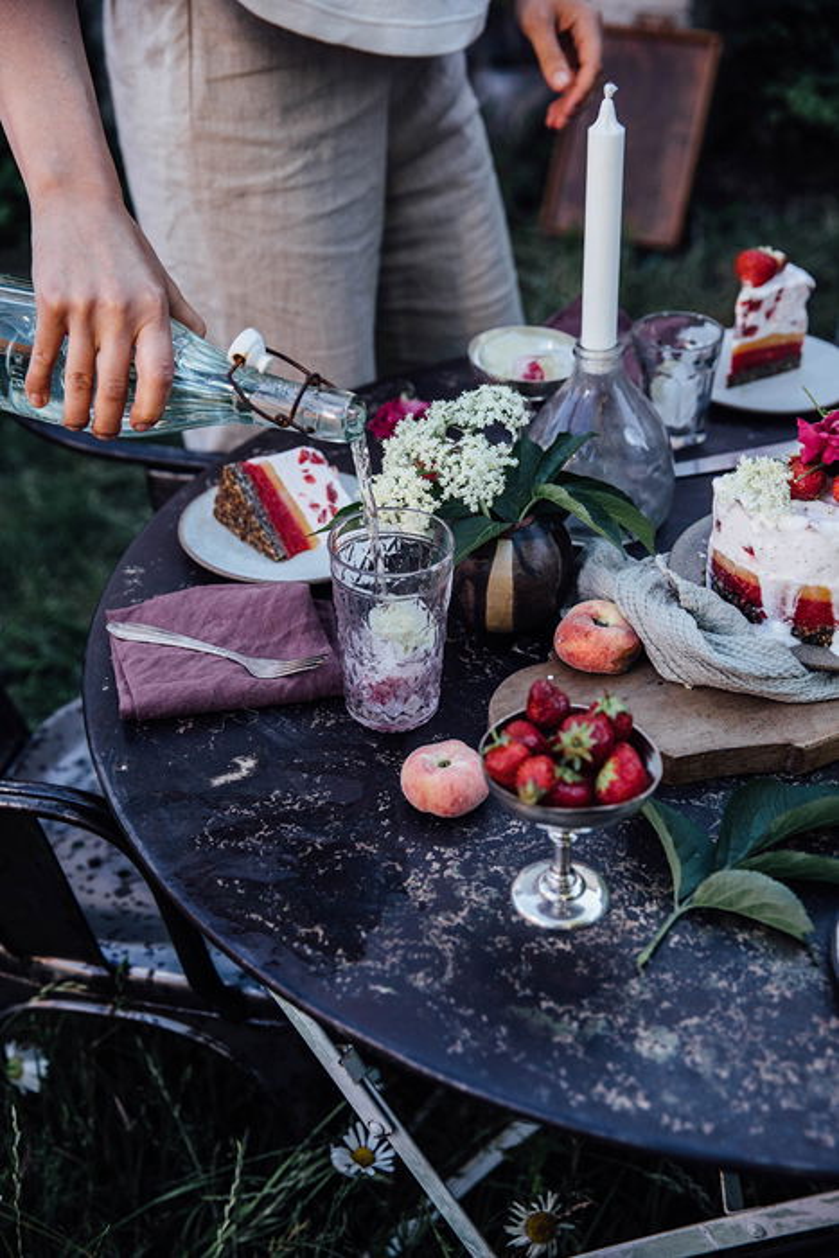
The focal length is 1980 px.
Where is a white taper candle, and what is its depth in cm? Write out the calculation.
Position in the image: (602, 227)
Endpoints: (597, 349), (608, 83)
Span in pixels = sqrt((608 - 597)^2 + (349 - 83)^2) = 266 px
Real span ≈ 17.9 cm
Depth = focal length * real span / span in pixels = 1980 * 17.9 / 266 = 133.2 cm
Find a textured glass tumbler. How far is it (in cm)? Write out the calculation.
Position in the image: (392, 615)
Endpoints: (390, 732), (392, 513)
Span in pixels = sqrt((392 - 390)^2 + (732 - 513)^2) = 219 px
Real span ≈ 14.2 cm
Depth = focal length * real span / span in pixels = 1980 * 14.2 / 219 = 128.4 cm
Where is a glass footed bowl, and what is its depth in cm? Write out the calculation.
Position in the image: (559, 874)
Endpoints: (548, 930), (584, 707)
Span in pixels = sqrt((584 - 548)^2 + (930 - 707)^2) = 226 px
Real span ≈ 13.2 cm
Depth = focal length * real span / span in pixels = 1980 * 13.2 / 226 = 115.6 cm
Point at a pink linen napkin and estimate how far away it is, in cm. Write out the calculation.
Position in the image: (225, 628)
Endpoints: (114, 669), (335, 631)
Span in pixels = sqrt((335 - 114)^2 + (669 - 631)^2) = 224 px
Real span ≈ 15.2 cm
Depth = focal length * real span / span in pixels = 1980 * 15.2 / 224 = 134.4 cm
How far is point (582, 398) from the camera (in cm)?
141.1
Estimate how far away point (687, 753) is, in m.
1.225
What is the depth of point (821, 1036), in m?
1.087
